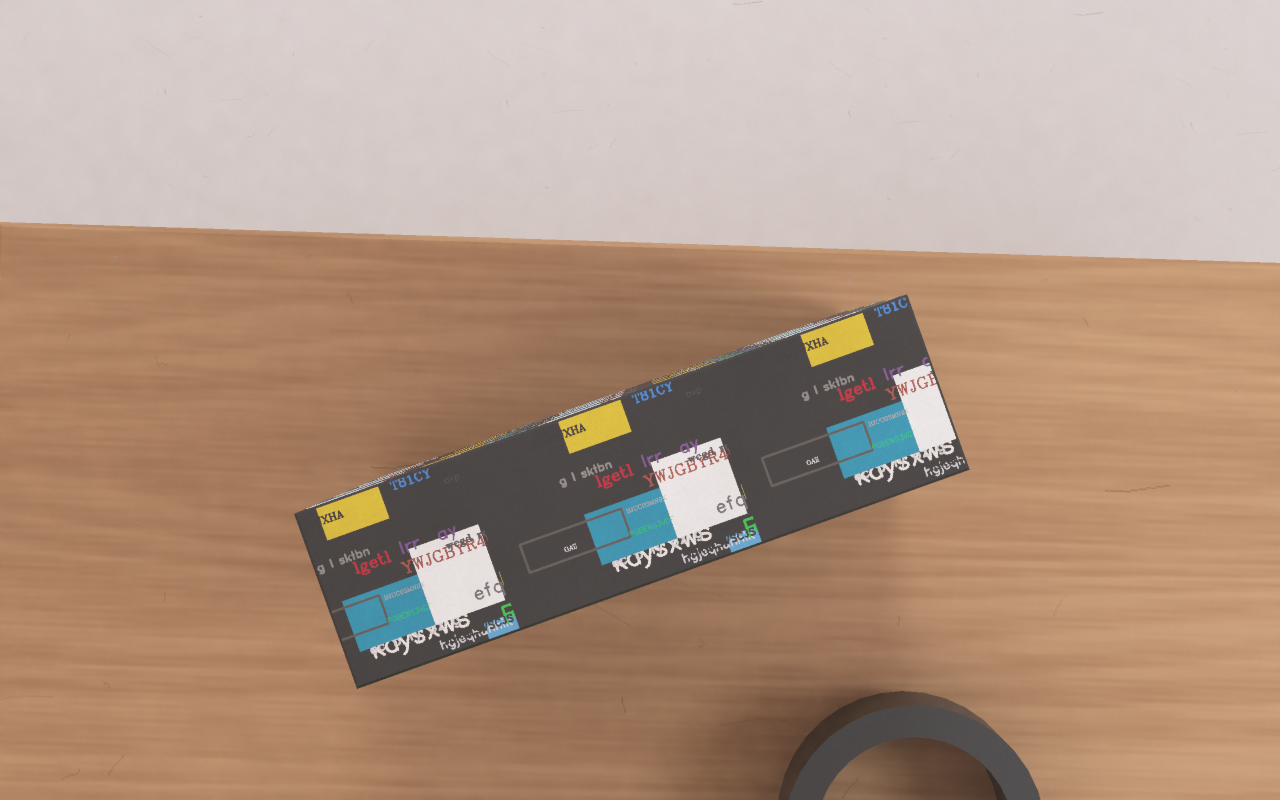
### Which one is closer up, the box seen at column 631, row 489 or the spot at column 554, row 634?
The box seen at column 631, row 489 is closer.

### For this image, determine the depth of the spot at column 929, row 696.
1120 mm or so.

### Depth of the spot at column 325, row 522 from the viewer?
It's 858 mm away.

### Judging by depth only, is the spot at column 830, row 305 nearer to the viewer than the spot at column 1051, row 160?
yes

